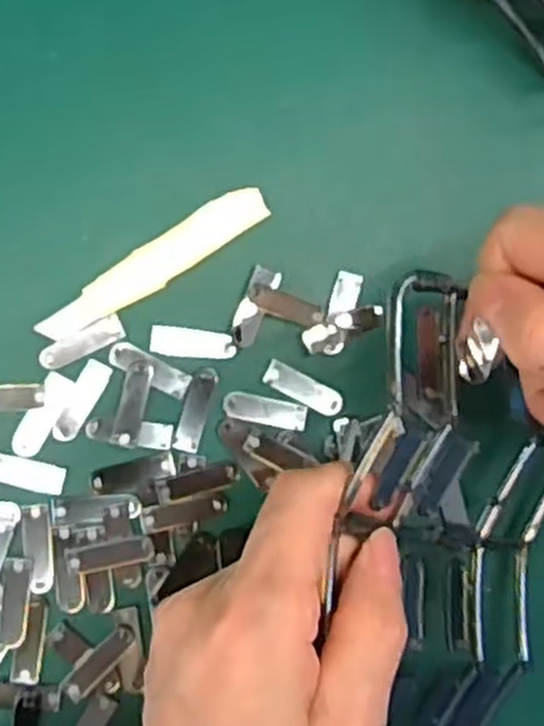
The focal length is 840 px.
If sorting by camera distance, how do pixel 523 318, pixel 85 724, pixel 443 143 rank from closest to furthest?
pixel 523 318
pixel 85 724
pixel 443 143

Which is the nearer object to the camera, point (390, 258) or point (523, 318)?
point (523, 318)

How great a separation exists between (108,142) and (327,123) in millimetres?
74

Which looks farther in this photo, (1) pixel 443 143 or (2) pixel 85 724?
(1) pixel 443 143

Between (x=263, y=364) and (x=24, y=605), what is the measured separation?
0.109 metres

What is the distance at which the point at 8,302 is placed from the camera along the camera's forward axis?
0.863 ft

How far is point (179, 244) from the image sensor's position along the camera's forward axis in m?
0.273

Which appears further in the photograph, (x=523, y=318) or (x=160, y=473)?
(x=160, y=473)

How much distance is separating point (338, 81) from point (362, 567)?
161mm

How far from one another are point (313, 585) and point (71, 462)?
0.315ft

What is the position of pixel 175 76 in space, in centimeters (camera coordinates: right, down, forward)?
(-3.2, -9.5, 27.8)

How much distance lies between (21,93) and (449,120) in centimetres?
14.5

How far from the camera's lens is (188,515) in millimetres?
272

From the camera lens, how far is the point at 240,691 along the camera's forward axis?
0.199 m

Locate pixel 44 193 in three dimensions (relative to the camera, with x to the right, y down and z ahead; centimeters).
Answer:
(-7.4, -5.5, 26.7)

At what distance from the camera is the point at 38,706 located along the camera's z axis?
263mm

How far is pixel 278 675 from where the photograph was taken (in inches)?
7.88

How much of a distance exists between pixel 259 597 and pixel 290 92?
169mm

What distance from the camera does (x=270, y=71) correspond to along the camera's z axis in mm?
284

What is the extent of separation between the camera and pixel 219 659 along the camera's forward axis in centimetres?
20.2

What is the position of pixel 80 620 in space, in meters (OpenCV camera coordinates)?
(-0.062, 0.083, 0.267)

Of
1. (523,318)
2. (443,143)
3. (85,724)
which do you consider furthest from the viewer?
(443,143)

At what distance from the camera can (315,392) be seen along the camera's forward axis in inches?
11.10
